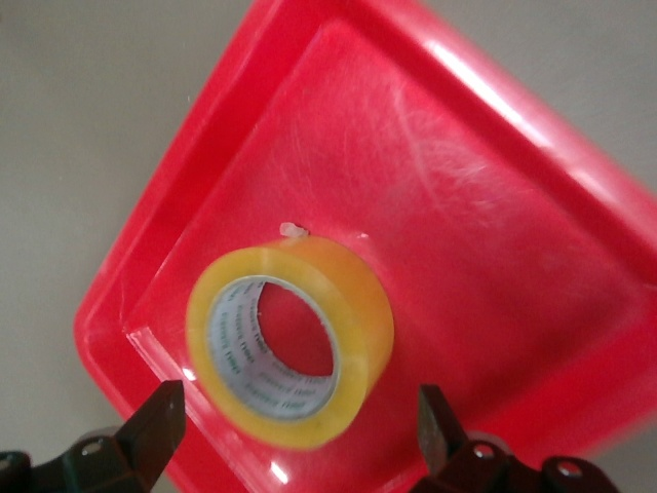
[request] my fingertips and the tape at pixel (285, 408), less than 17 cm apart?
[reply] Yes
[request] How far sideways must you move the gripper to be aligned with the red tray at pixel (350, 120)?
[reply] Right: 2.2 cm
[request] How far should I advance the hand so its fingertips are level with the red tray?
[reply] 7.0 cm
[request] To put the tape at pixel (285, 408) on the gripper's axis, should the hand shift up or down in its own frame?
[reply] Down
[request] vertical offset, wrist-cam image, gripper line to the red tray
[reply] Up: 12.3 cm
